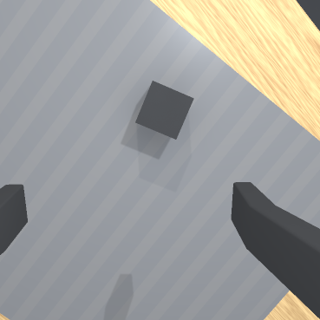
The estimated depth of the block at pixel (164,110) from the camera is 25 centimetres.
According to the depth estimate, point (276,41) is 28 centimetres from the camera.
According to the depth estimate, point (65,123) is 28 centimetres from the camera.
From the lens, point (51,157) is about 29 centimetres away.
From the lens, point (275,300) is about 32 centimetres away.
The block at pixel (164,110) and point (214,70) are 7 centimetres apart.
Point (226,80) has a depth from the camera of 28 centimetres.
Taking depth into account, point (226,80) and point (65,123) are 15 centimetres apart.
